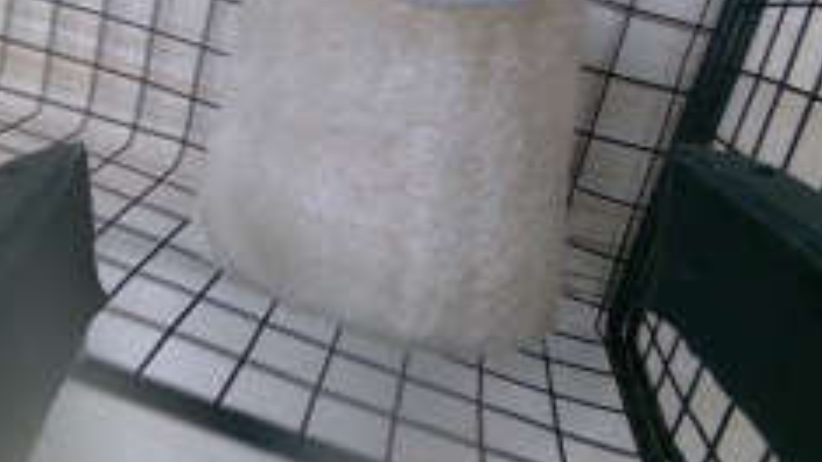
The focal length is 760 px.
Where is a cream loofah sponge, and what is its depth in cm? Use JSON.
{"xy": [400, 89], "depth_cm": 10.8}
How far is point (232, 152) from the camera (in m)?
0.122
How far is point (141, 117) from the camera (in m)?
0.190
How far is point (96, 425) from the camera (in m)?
0.210
